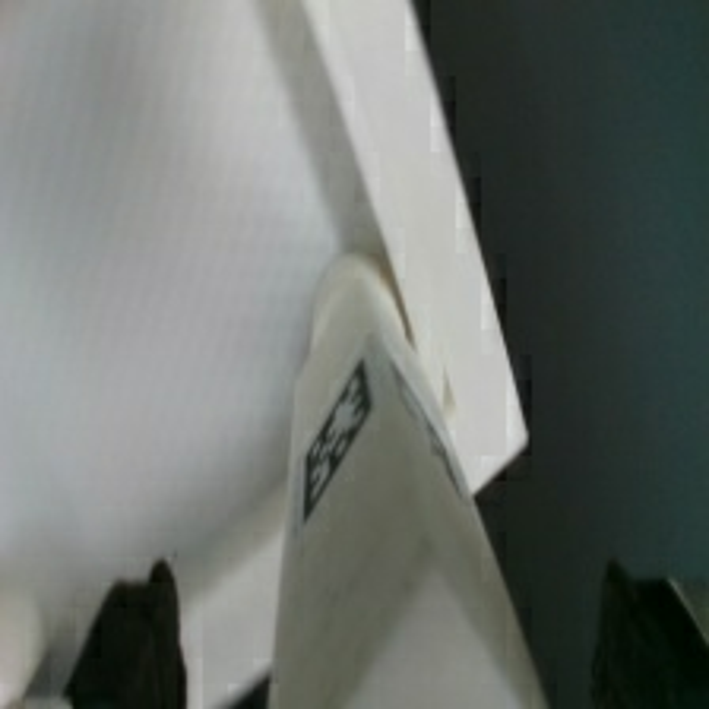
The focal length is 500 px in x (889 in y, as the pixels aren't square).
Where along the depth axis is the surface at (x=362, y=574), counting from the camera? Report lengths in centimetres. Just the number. 7.2
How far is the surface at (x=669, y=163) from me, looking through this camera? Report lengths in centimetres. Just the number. 19.8
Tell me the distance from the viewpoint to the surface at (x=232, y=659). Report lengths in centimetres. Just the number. 18.8
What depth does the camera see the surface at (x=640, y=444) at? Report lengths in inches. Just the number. 8.6
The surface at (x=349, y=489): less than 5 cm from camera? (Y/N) N
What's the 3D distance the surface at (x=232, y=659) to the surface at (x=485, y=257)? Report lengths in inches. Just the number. 5.1
